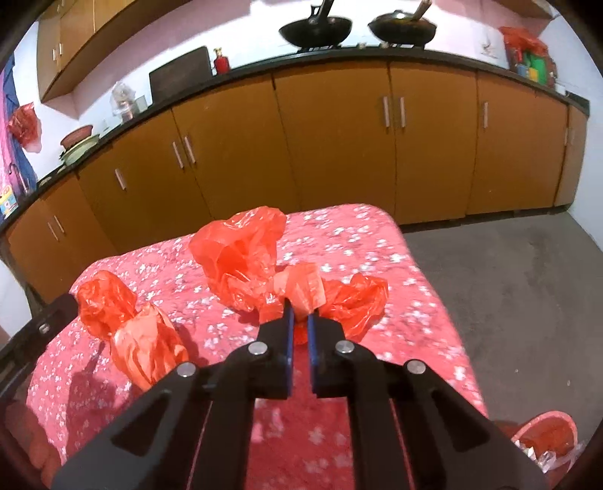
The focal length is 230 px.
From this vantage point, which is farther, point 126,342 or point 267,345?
point 126,342

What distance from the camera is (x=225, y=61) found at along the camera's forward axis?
883mm

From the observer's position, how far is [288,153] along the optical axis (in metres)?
0.757

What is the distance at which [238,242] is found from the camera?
134 millimetres

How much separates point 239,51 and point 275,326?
139.3 centimetres

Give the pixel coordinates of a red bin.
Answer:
(545, 441)

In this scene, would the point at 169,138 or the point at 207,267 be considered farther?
the point at 169,138

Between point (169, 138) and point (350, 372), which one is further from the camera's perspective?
point (169, 138)

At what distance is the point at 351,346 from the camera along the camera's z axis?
3.08 inches

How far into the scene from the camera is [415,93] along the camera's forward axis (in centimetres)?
58.4

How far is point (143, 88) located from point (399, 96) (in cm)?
146.2

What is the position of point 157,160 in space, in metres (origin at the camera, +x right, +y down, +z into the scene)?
(-0.572, -0.344, 0.756)

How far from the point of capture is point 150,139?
698 millimetres

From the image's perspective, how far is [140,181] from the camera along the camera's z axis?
81.1 centimetres

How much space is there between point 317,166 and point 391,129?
0.297m

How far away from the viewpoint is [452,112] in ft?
1.969

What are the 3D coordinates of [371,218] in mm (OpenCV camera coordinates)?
(81, -31, 254)

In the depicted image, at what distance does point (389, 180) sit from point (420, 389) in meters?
0.856
